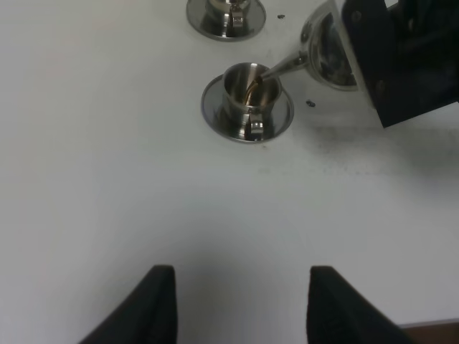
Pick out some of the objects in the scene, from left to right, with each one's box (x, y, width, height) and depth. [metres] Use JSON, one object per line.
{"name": "metal saucer", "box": [186, 0, 80, 42], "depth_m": 0.507}
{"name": "metal saucer", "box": [202, 75, 92, 68], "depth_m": 0.441}
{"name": "metal cup", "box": [222, 63, 61, 73], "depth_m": 0.411}

